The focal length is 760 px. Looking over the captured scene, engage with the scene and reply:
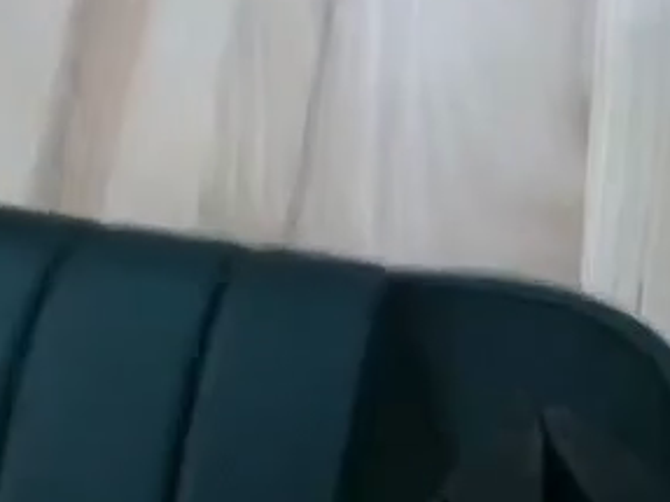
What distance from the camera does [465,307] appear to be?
12.9cm

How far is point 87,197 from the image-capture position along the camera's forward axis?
0.200 meters

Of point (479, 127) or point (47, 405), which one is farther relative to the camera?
point (479, 127)

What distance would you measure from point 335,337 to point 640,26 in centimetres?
11.4

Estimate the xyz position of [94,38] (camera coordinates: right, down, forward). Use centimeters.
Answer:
(-6.1, -5.5, 21.4)

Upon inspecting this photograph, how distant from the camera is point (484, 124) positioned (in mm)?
177

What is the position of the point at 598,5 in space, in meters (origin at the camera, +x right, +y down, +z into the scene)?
(0.064, -0.059, 0.178)

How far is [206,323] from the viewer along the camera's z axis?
11.3 centimetres

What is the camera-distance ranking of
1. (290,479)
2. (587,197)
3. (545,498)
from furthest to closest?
(587,197) > (290,479) > (545,498)

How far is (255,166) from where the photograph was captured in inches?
7.50

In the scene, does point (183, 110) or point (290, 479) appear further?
point (183, 110)

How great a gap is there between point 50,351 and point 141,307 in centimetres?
1.3

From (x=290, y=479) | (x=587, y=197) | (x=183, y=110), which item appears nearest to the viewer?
(x=290, y=479)

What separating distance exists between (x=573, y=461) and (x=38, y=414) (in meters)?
0.073

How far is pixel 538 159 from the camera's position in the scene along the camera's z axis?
0.171 metres

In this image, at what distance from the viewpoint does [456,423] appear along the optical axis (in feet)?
0.399

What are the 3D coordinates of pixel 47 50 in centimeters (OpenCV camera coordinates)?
(-7.4, -5.2, 21.7)

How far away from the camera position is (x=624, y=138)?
166 mm

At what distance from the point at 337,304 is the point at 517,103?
0.085 meters

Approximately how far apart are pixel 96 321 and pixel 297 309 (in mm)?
28

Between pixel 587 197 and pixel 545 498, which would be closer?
pixel 545 498

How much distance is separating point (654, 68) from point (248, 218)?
0.334 ft

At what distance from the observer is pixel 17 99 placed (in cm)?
21.5
